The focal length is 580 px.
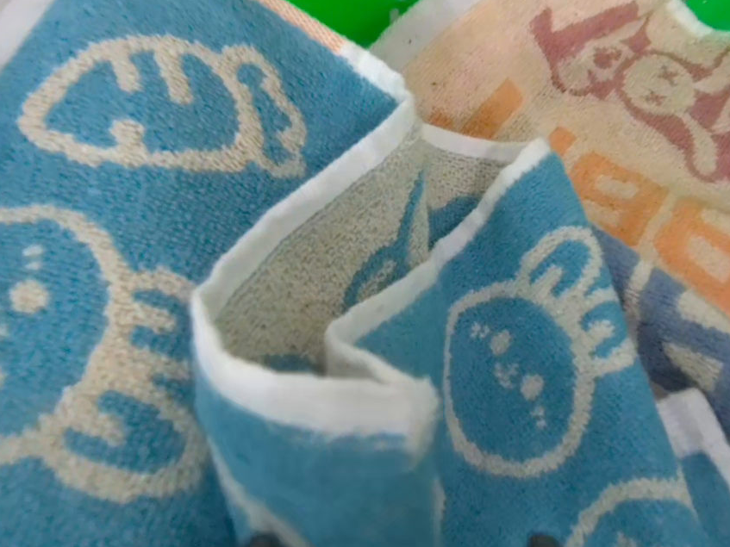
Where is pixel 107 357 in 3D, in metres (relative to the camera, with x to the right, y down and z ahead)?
(-0.046, 0.014, 0.109)

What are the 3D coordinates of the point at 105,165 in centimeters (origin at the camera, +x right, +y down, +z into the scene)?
(-5.5, -2.2, 12.5)

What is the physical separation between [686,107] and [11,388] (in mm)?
235

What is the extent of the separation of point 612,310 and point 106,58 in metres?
0.14

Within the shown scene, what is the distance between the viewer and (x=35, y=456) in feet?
0.33

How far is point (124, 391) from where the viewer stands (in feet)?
0.35

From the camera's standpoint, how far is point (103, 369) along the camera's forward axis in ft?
0.35

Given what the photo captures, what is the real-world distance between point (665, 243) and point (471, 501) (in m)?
0.10

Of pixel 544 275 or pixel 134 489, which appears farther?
pixel 544 275

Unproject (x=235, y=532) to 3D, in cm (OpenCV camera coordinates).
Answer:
(-2.1, 3.9, 10.0)

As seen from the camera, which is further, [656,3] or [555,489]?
[656,3]

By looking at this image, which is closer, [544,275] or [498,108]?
[544,275]

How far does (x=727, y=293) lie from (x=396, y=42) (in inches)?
5.53

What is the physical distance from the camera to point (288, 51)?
0.495 feet

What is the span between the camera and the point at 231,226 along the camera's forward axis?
12.6 cm

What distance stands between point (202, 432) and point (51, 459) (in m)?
0.02

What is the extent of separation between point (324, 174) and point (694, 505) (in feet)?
0.37

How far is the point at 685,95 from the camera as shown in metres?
0.22

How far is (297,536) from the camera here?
88 mm

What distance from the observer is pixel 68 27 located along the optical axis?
14.0cm

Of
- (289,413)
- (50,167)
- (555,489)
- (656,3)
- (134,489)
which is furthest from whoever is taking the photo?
(656,3)

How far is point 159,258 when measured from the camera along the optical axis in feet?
0.39

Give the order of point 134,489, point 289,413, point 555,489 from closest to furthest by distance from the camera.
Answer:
point 289,413, point 134,489, point 555,489
